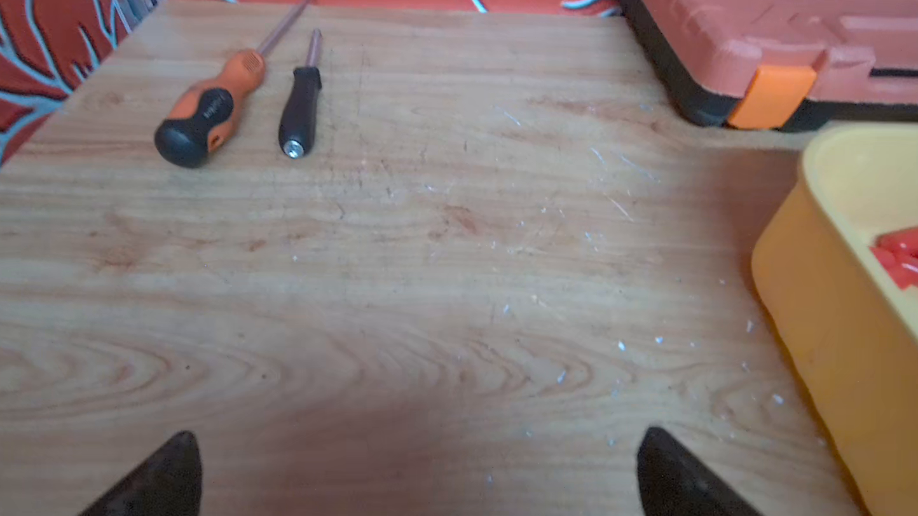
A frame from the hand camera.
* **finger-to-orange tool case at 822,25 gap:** 35.6 cm
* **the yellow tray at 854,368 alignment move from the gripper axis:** right: 15.4 cm, down: 2.6 cm
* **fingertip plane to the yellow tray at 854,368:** 4.7 cm
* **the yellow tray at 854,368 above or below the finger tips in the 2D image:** above
